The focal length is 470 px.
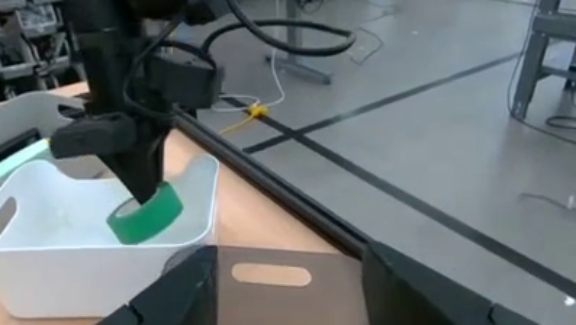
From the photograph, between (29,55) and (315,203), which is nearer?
(315,203)

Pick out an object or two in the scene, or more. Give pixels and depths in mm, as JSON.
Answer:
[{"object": "white bin", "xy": [39, 260], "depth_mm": 331}]

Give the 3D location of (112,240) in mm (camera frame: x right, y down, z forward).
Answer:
(-176, 78, 453)

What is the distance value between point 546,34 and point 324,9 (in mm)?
2814

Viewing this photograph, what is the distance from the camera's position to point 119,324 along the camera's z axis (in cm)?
6.5

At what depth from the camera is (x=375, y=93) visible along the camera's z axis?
9.902 feet

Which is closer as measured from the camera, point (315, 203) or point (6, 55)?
point (315, 203)

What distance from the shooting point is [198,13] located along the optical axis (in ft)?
1.138

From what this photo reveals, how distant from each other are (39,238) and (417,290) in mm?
438

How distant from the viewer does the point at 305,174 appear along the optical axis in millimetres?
2173

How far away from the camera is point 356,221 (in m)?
1.863

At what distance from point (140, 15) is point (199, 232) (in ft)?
0.688

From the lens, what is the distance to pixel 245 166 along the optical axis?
1.819ft

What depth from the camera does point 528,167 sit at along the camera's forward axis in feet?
7.275

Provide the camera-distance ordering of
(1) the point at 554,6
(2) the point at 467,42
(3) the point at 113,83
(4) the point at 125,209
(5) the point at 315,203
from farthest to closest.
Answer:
(2) the point at 467,42
(1) the point at 554,6
(5) the point at 315,203
(4) the point at 125,209
(3) the point at 113,83

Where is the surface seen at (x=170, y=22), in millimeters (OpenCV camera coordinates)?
(-91, -107, 358)

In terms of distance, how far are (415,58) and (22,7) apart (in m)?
2.620

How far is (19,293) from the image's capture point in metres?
0.350
